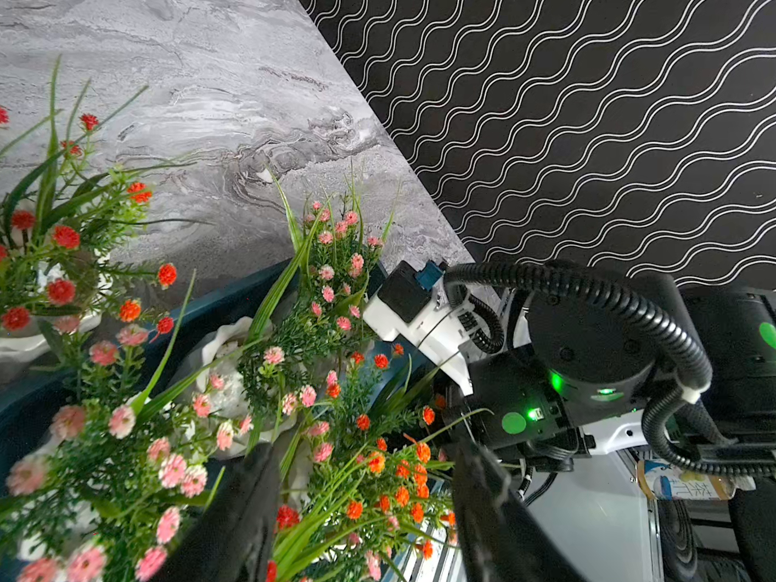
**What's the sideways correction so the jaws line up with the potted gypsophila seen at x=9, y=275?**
left by 15.7 cm

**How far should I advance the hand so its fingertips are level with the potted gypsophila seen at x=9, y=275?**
7.7 cm

